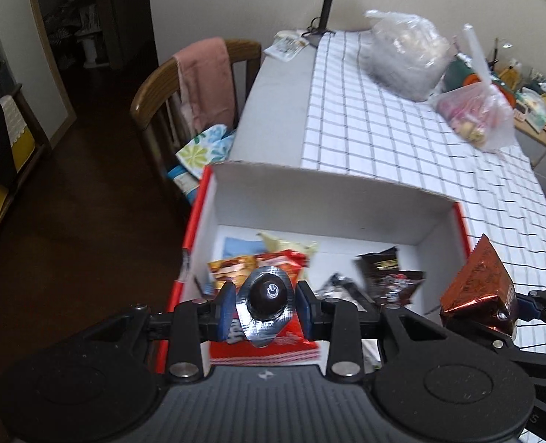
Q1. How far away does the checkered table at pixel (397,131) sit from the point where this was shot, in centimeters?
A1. The camera is 48.9cm from the checkered table at pixel (397,131).

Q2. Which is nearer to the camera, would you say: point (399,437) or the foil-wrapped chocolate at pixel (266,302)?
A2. Point (399,437), by the look of it.

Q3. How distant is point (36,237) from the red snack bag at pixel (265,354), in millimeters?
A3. 1452mm

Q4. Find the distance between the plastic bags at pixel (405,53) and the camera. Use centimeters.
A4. I'd say 49.1cm.

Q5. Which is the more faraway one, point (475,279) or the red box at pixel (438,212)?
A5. The red box at pixel (438,212) is the more distant one.

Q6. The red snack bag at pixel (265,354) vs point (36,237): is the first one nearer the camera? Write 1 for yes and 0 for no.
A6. 1

